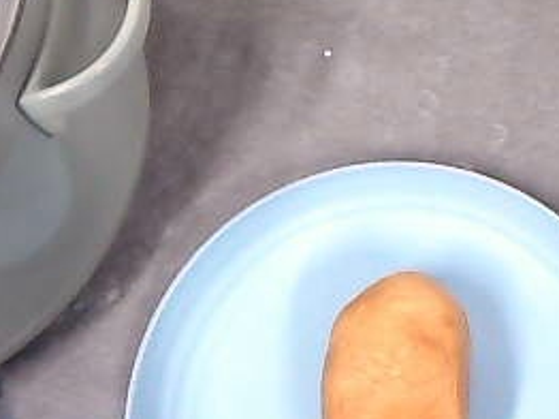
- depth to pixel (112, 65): 32 centimetres
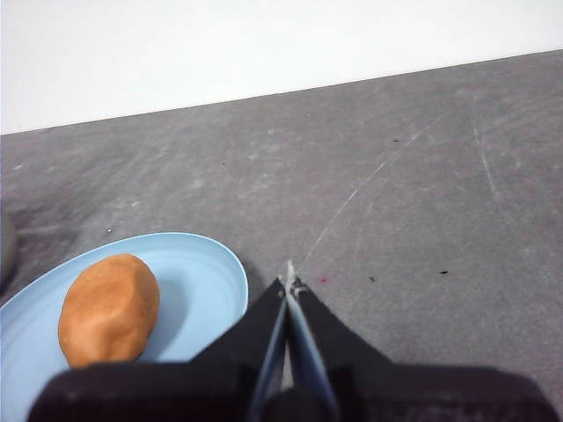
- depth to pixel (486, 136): 47 centimetres
